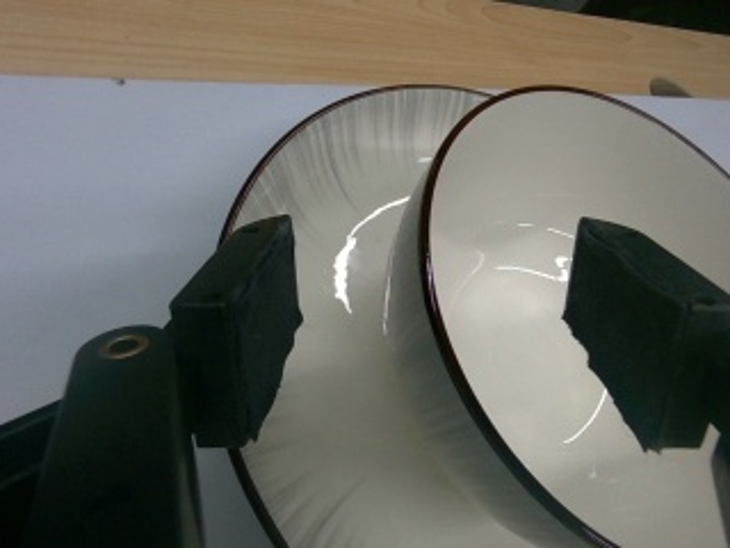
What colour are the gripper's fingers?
The gripper's fingers are black or very dark.

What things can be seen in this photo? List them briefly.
Two glossy dishes, dark gripper fingers, a pale surface, light wood.

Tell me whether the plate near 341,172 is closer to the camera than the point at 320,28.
yes

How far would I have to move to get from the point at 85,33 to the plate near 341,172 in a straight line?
12.9 centimetres

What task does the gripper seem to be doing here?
It seems to be reaching to grasp the rim of a dish, or has just let go of it.

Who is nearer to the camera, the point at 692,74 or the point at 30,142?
the point at 30,142

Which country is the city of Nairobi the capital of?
Nairobi is the capital of Kenya.

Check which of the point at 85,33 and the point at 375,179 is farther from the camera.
the point at 85,33

